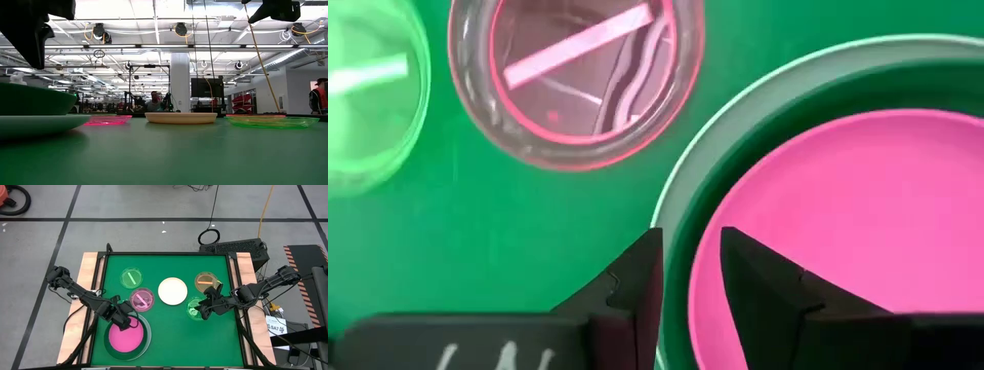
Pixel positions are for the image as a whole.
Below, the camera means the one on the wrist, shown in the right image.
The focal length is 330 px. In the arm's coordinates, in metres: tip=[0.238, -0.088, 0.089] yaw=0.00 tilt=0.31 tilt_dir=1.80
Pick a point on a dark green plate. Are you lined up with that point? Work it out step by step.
Dark green plate: at (681, 231)
Going straight down, the gripper lands at: (687, 214)
Error right in the picture ≈ -0.004 m
Error up in the picture ≈ -0.011 m
Picture right, in the arm's axes = (cos(yaw), sin(yaw)) = (cos(0.00), sin(0.00)) = (1.000, 0.000)
Picture up, in the arm's axes = (-sin(yaw), cos(yaw)) = (0.000, 1.000)
Move = error right × picture right + error up × picture up = -0.004 × (1.000, 0.000) + (-0.011) × (0.000, 1.000) = (-0.004, -0.011) m
New position = tip + move = (0.238, -0.088) + (-0.004, -0.011) = (0.234, -0.099) m
Length of the move = √((-0.004)² + (-0.011)²) = 0.012 m
Lined up (within 0.02 m)? 0.012 < 0.02, so yes
